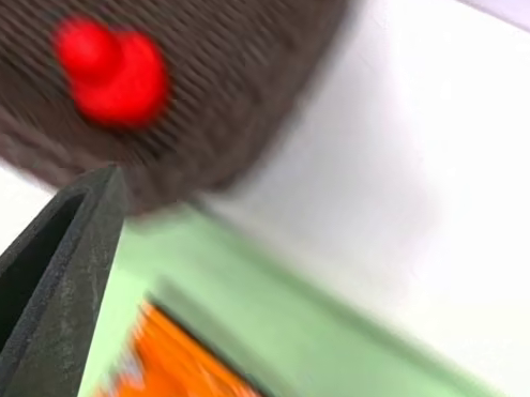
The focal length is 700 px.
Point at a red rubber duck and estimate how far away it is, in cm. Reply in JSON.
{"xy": [111, 59], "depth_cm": 31.6}
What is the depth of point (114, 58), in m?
0.318
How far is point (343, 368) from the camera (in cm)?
30.1
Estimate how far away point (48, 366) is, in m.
0.087
